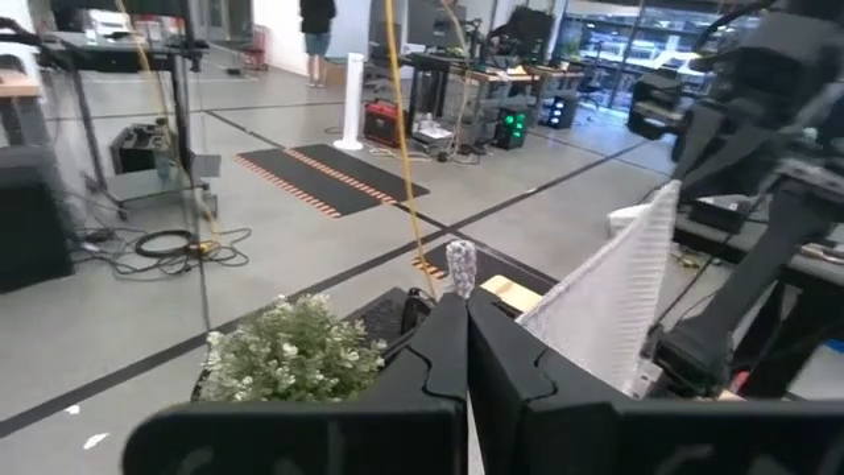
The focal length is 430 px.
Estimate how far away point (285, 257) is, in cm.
240.4
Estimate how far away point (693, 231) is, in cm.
101.0
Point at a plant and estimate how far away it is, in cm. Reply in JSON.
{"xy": [294, 356], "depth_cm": 38.3}
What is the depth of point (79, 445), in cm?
130.8
